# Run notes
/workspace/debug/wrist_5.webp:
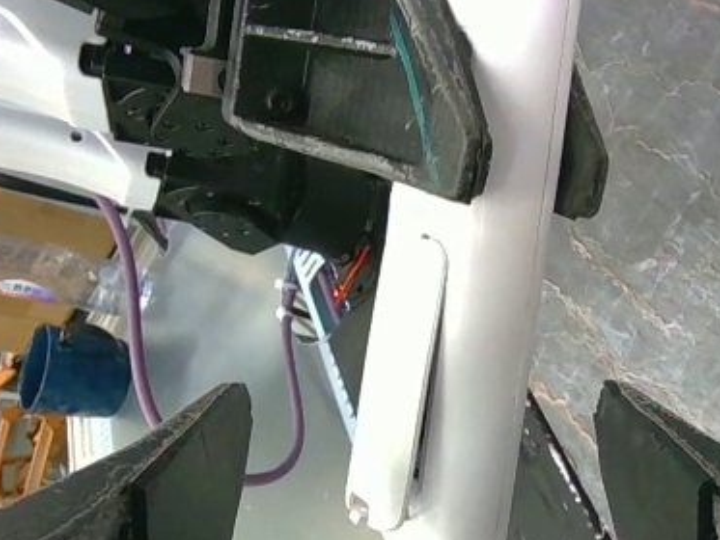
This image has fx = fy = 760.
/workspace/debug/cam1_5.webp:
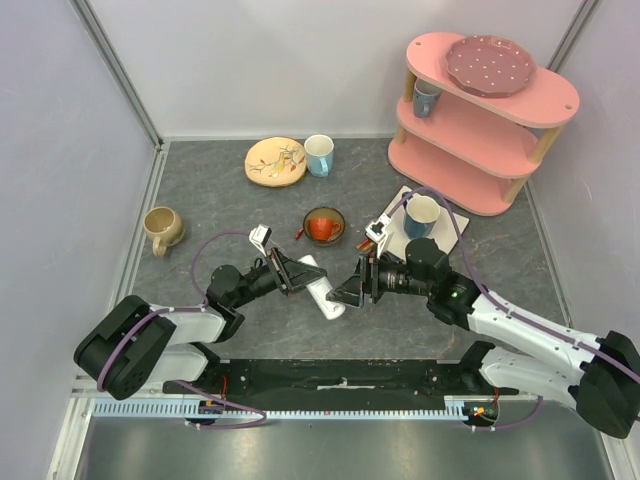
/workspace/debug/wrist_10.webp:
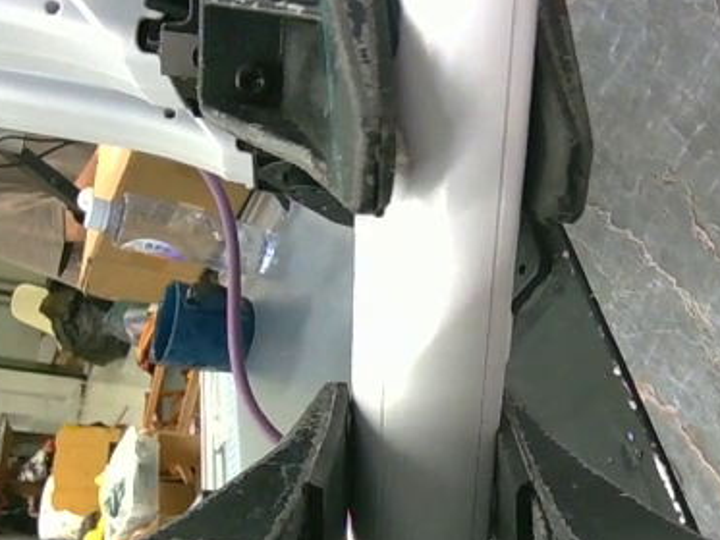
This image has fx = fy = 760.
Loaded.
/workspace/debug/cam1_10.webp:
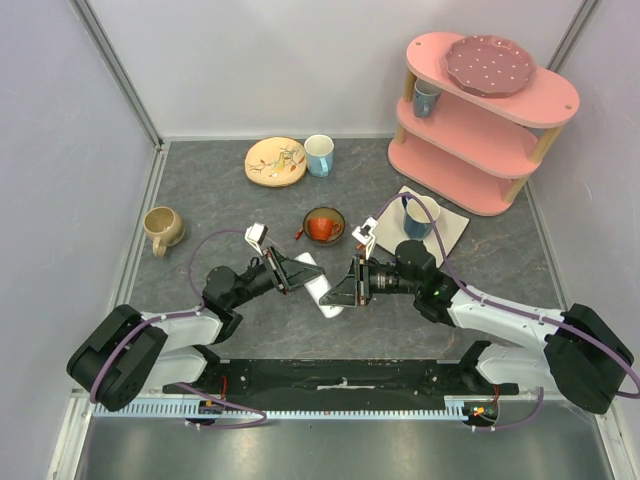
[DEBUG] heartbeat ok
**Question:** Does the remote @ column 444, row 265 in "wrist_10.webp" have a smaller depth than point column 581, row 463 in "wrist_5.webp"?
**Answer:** Yes.

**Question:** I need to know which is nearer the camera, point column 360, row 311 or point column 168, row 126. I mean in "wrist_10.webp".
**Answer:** point column 360, row 311

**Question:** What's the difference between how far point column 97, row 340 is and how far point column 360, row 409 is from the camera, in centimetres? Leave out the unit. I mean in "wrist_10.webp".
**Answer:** 547.8

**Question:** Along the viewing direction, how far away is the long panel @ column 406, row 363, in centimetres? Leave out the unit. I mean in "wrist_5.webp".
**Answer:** 14.9

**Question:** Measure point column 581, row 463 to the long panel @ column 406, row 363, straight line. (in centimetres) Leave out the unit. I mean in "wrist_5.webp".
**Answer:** 21.6

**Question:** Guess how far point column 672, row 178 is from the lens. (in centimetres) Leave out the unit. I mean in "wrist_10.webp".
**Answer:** 33.4

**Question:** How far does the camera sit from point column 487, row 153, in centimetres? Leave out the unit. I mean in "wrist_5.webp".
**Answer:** 12.6

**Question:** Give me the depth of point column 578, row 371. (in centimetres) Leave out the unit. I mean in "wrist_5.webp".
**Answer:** 34.5

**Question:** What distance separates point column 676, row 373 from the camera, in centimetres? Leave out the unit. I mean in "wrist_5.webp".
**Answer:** 30.4

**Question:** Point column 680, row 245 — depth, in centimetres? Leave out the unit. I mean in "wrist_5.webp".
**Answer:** 31.6

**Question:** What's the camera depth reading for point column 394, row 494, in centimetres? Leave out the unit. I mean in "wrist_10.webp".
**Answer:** 11.8

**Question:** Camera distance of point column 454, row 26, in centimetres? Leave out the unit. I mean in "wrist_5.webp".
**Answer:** 14.0

